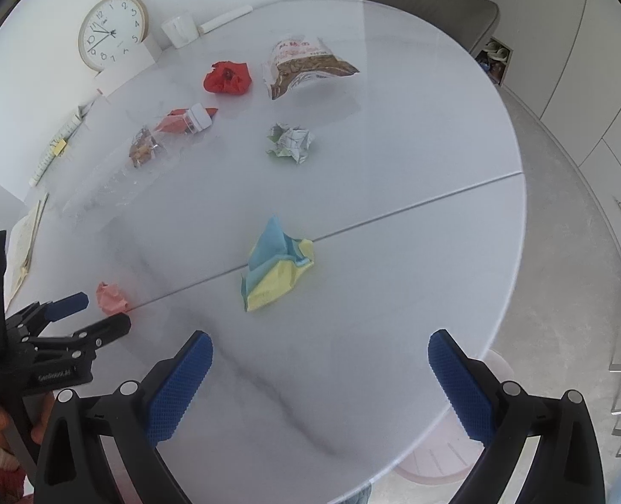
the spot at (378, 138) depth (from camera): 22.9 centimeters.
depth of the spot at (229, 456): 15.1 centimeters.
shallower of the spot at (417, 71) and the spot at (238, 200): The spot at (238, 200).
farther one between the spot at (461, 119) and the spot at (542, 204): The spot at (542, 204).
